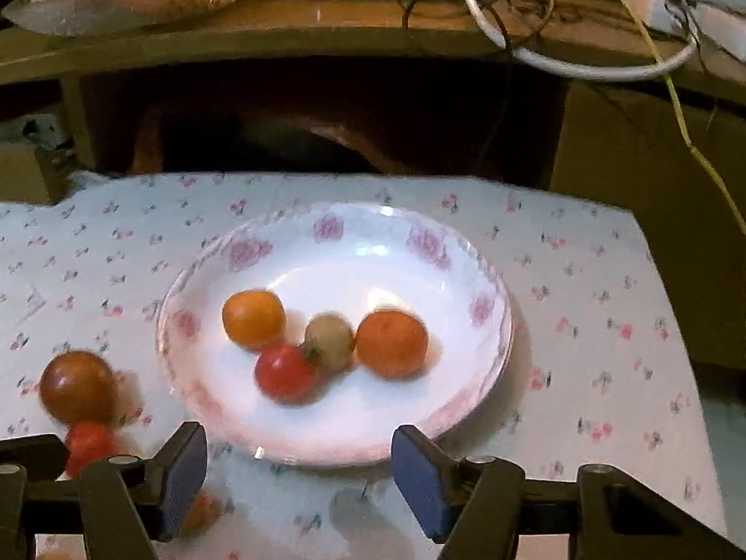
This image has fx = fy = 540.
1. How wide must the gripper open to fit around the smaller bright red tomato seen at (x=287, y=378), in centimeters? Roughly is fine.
3 centimeters
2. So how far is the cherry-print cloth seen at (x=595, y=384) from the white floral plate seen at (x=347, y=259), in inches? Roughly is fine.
6 inches
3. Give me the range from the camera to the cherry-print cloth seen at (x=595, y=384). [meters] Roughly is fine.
0.25 meters
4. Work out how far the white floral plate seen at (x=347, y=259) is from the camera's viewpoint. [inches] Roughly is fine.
13 inches
